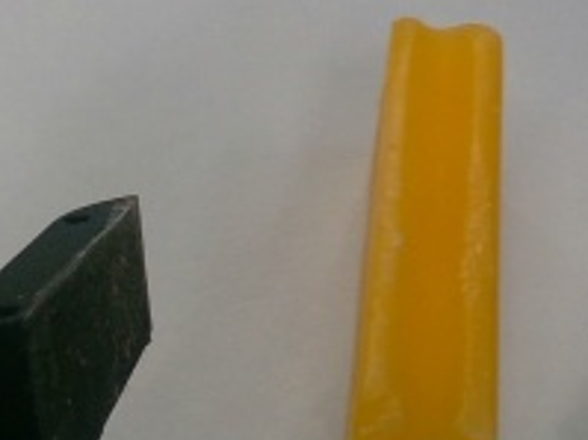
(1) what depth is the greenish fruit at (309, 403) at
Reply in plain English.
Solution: I don't see the greenish fruit anywhere in the frame.
(2) Which sits in front relative to the camera, the spot at pixel (489, 187) or the spot at pixel (231, 36)? Reply in plain English.
Solution: Between the spot at pixel (489, 187) and the spot at pixel (231, 36), the one closer to the camera is the spot at pixel (489, 187).
(3) Locate a yellow block with one point.
Solution: (432, 240)
